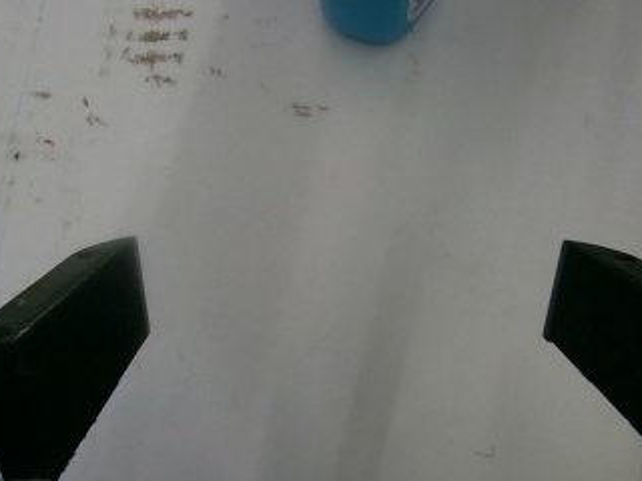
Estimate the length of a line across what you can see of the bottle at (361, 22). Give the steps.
Actual span: about 3.8 cm
Endpoints: (328, 22), (416, 22)
Span in the image = 416 - 328 = 88 px
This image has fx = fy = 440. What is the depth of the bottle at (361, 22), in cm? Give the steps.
Distance = focal length * actual span / span in the image = 440 * 3.8 / 88 = 19.0 cm
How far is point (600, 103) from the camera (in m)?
0.187
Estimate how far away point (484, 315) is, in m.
0.182
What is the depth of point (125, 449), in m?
0.188
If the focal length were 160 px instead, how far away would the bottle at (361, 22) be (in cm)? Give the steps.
Distance = focal length * actual span / span in the image = 160 * 3.8 / 88 = 6.9 cm
